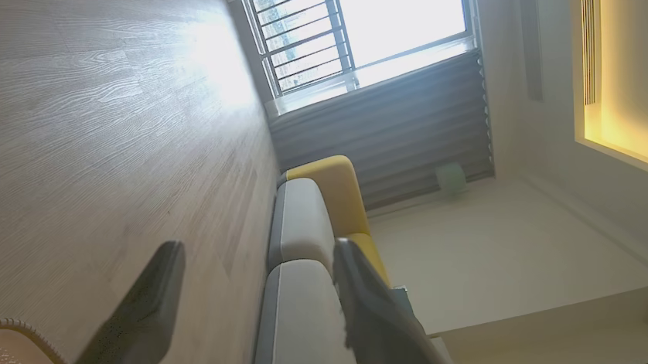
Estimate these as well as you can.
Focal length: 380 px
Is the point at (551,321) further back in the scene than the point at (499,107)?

No

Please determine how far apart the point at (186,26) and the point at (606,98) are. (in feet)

8.7 feet

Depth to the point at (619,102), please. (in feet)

8.5 feet

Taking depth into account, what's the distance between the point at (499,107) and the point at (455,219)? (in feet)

3.3 feet

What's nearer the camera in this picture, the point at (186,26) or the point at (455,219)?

The point at (186,26)

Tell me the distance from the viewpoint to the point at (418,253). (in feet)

9.8 feet

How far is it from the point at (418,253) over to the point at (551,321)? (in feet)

3.1 feet

